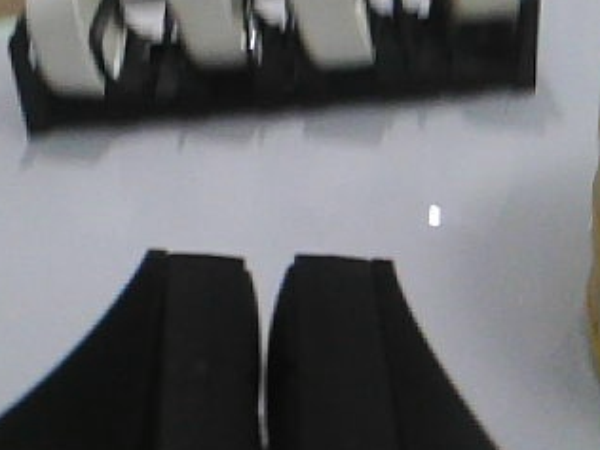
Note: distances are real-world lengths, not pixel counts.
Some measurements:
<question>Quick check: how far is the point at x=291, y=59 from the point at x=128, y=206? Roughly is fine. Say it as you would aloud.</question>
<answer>nineteen centimetres</answer>
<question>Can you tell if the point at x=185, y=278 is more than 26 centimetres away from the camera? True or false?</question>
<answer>false</answer>
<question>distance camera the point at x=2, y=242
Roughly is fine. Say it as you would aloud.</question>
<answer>sixty-two centimetres</answer>
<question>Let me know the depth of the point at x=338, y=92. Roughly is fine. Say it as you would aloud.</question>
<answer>seventy-two centimetres</answer>
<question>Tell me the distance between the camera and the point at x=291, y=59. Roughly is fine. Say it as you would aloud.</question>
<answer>seventy-three centimetres</answer>
